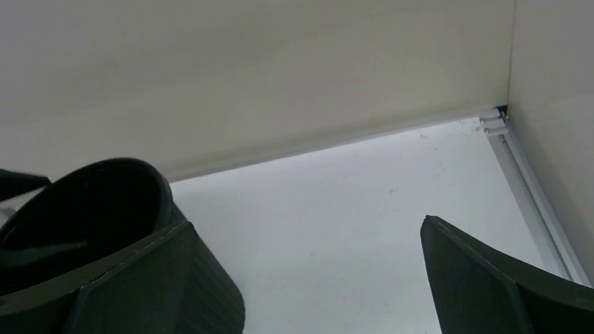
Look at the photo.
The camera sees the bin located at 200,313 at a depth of 483 mm.
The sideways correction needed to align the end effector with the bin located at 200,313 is 143 mm to the left.
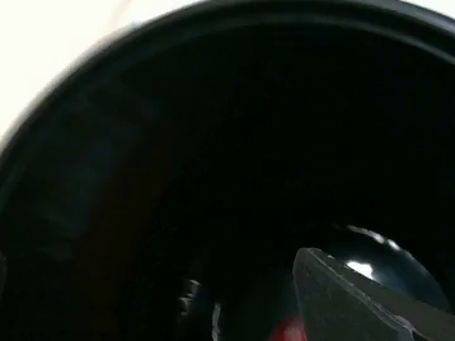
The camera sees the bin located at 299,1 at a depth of 174 mm.
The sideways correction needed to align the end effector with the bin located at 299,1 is 50 mm to the right.
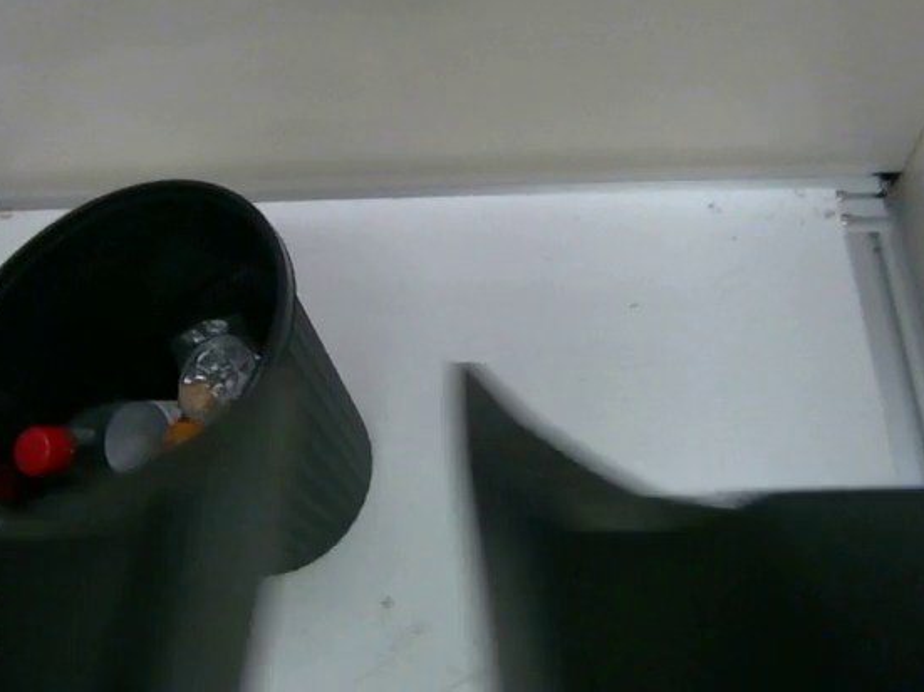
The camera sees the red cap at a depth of 421 mm.
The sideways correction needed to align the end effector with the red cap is 219 mm to the left.
